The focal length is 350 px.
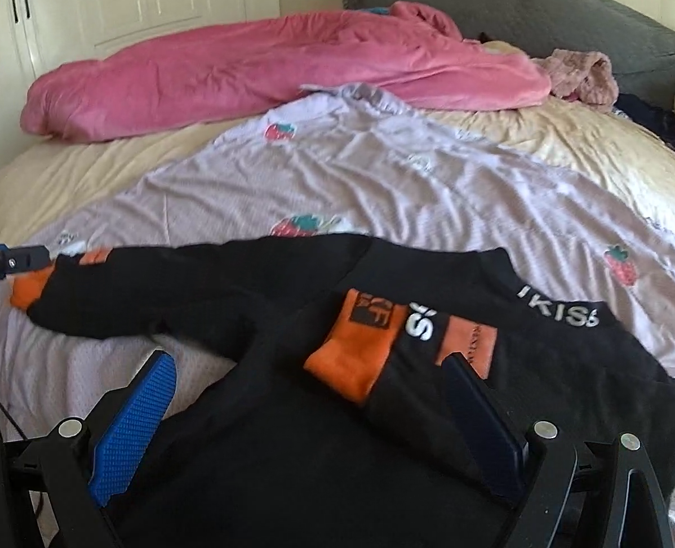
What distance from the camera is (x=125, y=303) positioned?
0.854 ft

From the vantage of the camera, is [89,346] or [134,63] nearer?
[89,346]

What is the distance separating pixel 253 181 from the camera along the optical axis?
0.433 meters

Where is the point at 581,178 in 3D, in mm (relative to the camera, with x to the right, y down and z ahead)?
(412, -153, 455)

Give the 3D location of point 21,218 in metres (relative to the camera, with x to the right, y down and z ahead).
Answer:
(-0.549, -0.092, 0.410)

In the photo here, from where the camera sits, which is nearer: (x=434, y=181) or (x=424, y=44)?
(x=434, y=181)

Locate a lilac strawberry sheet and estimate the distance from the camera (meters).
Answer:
(423, 197), 0.391 meters

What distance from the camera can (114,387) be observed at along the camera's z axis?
21.2 cm

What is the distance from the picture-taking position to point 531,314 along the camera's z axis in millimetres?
267

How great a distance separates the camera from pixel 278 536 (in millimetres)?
148

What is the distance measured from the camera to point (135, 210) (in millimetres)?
394

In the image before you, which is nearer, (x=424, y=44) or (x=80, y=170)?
(x=80, y=170)

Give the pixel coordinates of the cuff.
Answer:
[350, 355]

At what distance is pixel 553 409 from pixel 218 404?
23.6cm

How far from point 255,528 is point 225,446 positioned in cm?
5.6

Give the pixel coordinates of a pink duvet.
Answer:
(266, 73)

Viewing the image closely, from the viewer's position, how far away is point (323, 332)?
25.6 centimetres

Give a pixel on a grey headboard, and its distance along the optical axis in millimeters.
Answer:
(508, 5), 1251 millimeters

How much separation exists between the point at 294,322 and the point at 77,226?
35.9cm

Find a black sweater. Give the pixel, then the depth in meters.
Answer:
[288, 456], 0.188 meters

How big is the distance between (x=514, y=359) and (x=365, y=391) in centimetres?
12.3

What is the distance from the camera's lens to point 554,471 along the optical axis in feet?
0.183
